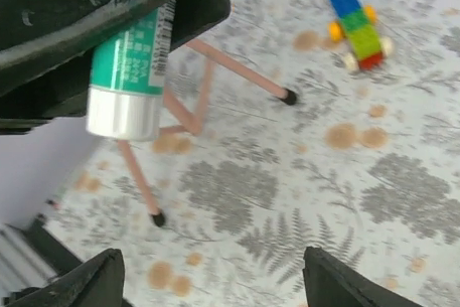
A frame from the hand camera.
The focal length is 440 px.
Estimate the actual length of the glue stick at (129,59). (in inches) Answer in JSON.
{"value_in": 1}

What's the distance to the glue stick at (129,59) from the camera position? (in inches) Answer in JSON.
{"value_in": 4}

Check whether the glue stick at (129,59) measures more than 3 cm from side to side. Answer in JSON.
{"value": false}

